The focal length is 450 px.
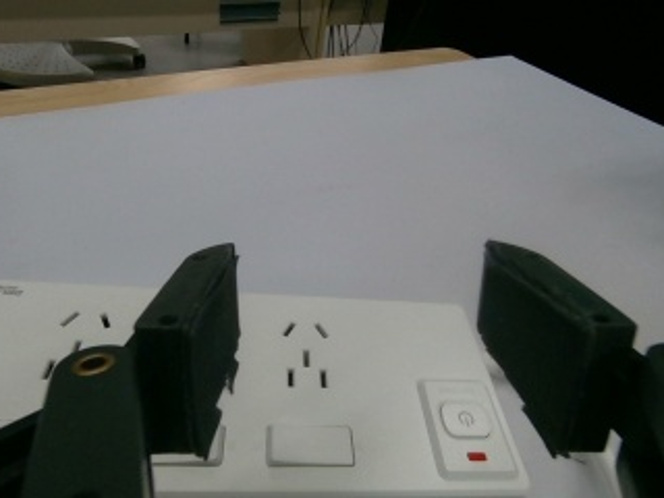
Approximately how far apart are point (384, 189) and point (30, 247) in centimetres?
22.3

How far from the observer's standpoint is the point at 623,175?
40.2 centimetres

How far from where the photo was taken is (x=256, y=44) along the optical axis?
1768mm

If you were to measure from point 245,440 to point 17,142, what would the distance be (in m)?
0.280

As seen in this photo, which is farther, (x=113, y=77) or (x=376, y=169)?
(x=113, y=77)

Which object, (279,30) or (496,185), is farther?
(279,30)

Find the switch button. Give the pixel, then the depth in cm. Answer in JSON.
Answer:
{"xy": [463, 418], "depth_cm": 16.8}

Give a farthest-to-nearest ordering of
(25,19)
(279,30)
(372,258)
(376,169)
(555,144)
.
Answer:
1. (279,30)
2. (25,19)
3. (555,144)
4. (376,169)
5. (372,258)

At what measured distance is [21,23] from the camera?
43.41 inches

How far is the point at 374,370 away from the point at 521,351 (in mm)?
97

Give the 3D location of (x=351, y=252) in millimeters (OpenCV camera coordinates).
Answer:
(11, 2, 269)

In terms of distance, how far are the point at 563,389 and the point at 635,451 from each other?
1.3 cm

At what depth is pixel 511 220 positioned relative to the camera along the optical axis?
0.321 meters

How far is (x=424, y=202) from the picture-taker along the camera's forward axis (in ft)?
1.051

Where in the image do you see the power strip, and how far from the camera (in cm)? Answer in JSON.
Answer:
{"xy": [308, 364], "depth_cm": 17.8}

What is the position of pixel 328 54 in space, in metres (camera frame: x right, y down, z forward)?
(-0.013, -0.692, 1.605)

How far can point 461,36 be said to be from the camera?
4.150ft

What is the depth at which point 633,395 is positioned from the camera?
7.2 centimetres

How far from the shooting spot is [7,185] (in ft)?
0.872
